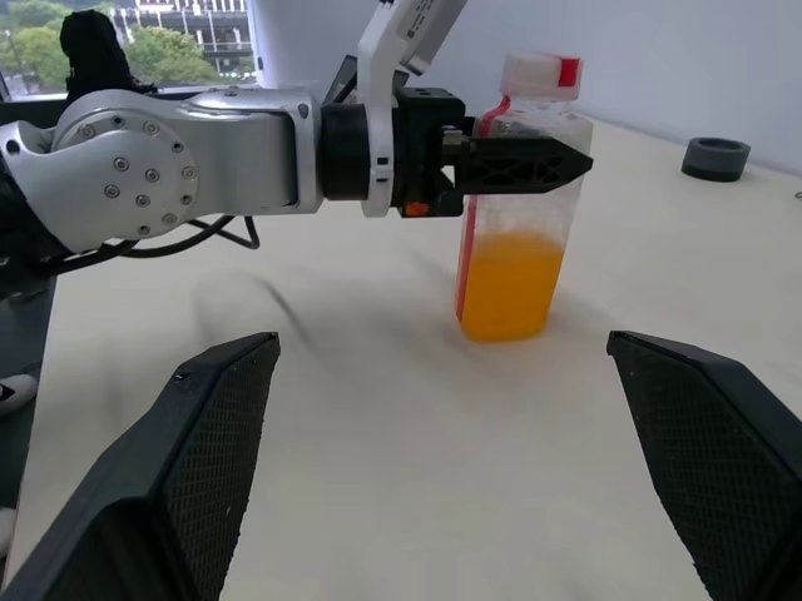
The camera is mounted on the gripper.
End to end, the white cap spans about 3.9 centimeters.
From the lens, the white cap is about 24.6 centimeters away.
